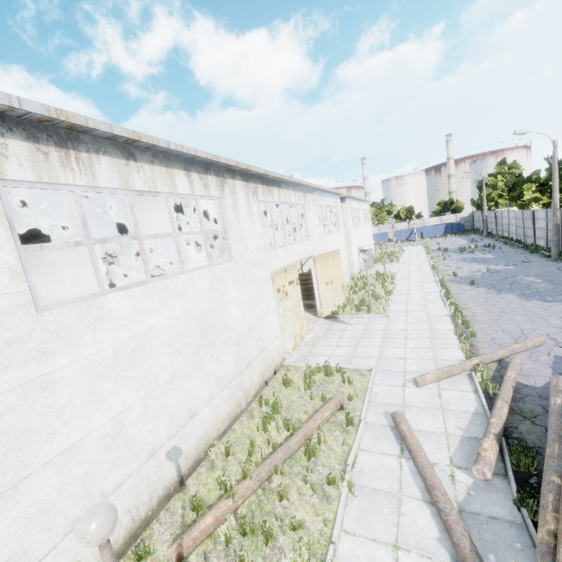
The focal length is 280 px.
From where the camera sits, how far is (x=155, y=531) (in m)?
5.76

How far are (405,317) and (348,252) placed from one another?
13280 mm

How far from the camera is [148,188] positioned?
6578 mm

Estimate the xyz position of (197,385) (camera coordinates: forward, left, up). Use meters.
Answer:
(7.46, 2.23, -2.76)

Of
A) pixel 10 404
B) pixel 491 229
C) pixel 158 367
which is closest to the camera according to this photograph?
pixel 10 404

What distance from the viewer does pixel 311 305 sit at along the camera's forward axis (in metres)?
19.6

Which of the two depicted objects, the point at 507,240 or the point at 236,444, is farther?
the point at 507,240

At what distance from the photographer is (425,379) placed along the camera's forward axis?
29.4 feet

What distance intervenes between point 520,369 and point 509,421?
8.60 ft

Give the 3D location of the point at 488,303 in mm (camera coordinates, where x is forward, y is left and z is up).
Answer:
(15305, -11311, -1220)

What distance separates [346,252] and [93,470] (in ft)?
74.7

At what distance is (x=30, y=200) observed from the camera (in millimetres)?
12227

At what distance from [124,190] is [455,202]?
68.7m

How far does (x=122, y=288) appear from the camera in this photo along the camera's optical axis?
586 centimetres

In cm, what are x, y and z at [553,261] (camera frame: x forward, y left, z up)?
(2162, -2098, 152)

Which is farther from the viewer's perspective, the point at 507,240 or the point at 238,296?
the point at 507,240

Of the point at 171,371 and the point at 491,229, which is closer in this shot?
the point at 171,371

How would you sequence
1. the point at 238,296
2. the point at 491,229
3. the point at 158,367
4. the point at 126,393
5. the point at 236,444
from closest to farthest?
1. the point at 126,393
2. the point at 158,367
3. the point at 236,444
4. the point at 238,296
5. the point at 491,229

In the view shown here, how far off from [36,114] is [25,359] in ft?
12.5

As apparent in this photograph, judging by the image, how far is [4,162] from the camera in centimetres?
426

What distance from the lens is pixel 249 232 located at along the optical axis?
1048 cm

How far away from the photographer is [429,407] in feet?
26.3

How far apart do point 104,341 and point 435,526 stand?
6.91 m
